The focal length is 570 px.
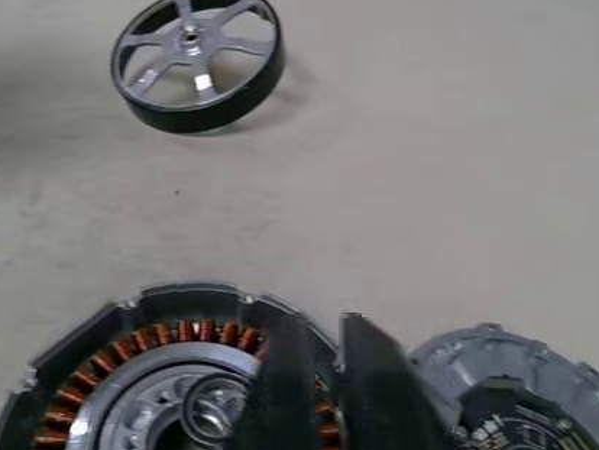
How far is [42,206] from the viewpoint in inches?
8.11

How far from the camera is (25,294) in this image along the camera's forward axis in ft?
0.577

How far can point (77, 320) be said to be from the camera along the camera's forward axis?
0.559 feet

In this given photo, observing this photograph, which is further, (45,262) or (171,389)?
(45,262)

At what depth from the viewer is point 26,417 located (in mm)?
125

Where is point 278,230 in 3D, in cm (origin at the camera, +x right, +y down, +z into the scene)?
(-0.8, 0.2, 20.5)

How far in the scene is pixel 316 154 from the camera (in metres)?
0.240

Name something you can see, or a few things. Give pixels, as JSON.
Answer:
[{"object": "thin small ring", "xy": [213, 408]}]

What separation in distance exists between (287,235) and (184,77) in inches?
3.97

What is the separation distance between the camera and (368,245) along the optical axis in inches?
8.00

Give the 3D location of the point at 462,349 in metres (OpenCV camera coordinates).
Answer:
(0.042, 0.032, 0.148)

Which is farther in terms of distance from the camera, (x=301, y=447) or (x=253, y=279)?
(x=253, y=279)

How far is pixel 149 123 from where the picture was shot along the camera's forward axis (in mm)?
243

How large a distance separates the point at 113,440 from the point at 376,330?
0.070 metres

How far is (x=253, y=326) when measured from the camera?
0.150 metres

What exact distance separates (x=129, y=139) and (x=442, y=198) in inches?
5.11

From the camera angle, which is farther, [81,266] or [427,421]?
[81,266]

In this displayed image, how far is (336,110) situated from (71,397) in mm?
176
